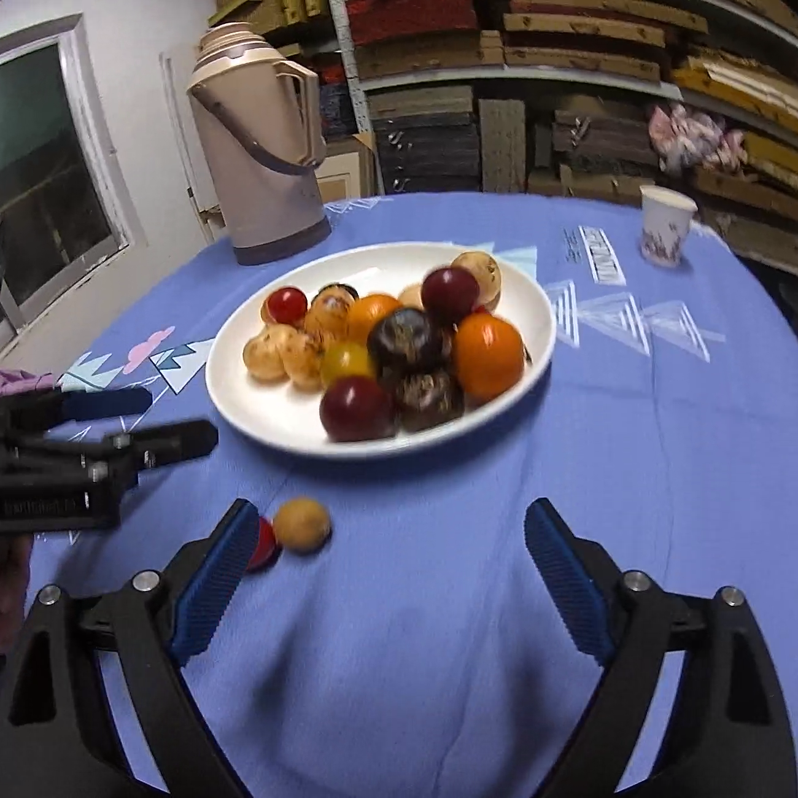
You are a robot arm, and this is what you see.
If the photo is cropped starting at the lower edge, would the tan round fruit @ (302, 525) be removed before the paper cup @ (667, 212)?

yes

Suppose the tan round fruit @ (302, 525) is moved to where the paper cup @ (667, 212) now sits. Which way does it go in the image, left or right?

right

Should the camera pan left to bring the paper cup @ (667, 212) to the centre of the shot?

no

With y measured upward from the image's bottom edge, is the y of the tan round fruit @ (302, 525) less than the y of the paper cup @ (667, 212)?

yes

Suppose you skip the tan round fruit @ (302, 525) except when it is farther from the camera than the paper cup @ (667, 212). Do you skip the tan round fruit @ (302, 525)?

yes

